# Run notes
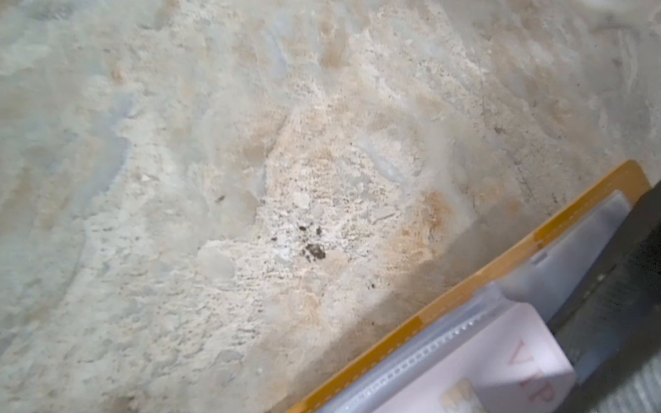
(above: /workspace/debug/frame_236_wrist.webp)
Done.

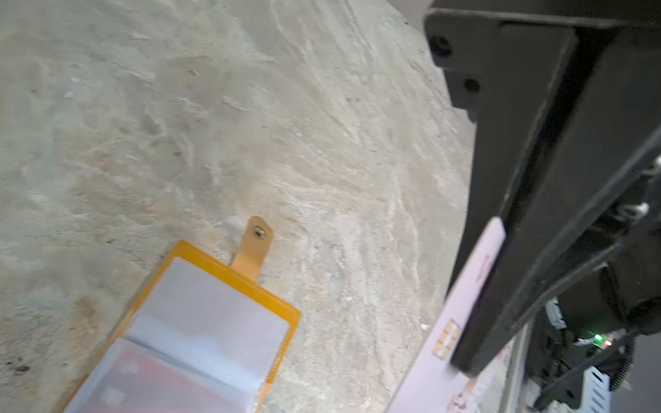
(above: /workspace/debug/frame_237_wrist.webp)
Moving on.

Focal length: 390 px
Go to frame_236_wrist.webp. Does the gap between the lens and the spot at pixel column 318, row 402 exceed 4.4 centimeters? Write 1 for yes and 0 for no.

1

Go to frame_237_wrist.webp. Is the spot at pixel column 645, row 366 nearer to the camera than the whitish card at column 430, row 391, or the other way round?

Weighing the whitish card at column 430, row 391 against the spot at pixel column 645, row 366 for camera distance, the nearer is the whitish card at column 430, row 391.

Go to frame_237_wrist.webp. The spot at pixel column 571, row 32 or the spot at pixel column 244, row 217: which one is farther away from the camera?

Of the spot at pixel column 571, row 32 and the spot at pixel column 244, row 217, the more distant from the viewpoint is the spot at pixel column 244, row 217.

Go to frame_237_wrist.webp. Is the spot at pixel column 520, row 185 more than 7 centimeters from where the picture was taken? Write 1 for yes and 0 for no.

1

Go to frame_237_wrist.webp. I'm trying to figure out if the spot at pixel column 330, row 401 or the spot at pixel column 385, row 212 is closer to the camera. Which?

When the spot at pixel column 330, row 401 and the spot at pixel column 385, row 212 are compared by distance to the camera, the closer is the spot at pixel column 330, row 401.

